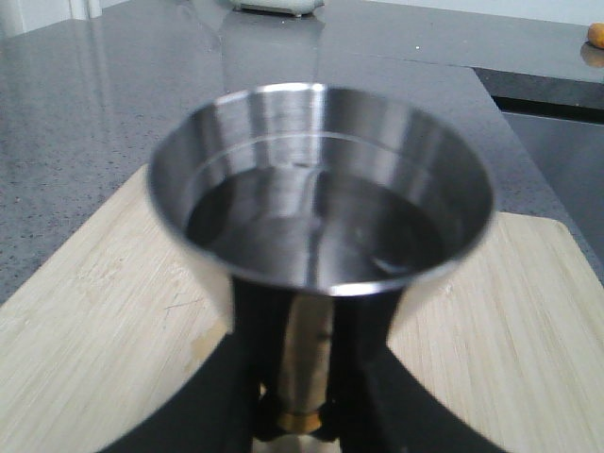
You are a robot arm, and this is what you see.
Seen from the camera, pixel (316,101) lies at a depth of 8.7 cm.
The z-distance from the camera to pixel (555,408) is 17.9 cm.
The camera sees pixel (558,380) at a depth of 19.1 cm.
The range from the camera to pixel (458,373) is 18.9 cm.
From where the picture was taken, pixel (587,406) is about 18.1 cm away.
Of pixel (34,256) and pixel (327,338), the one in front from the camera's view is pixel (327,338).
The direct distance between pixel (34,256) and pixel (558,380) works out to 25.9 cm.
